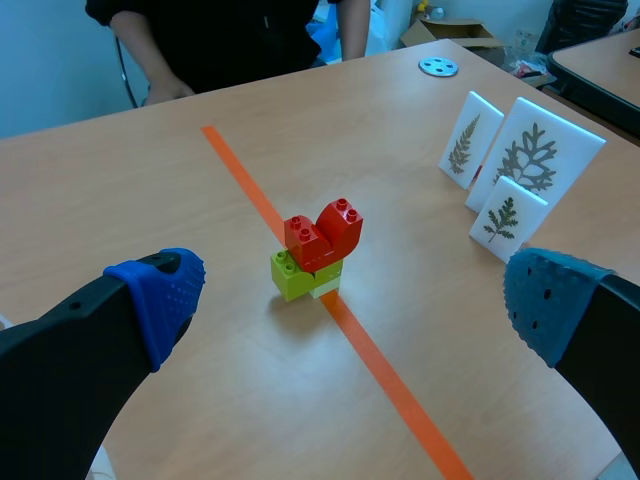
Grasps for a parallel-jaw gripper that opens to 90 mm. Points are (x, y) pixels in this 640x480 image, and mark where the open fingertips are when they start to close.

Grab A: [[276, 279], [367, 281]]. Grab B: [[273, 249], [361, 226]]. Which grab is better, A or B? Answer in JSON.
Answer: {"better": "B", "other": "misses"}

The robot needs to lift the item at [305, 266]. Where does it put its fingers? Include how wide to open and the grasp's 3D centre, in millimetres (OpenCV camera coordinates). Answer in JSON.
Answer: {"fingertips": [[276, 238], [360, 237]], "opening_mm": 78, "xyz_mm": [-4, -9, 361]}

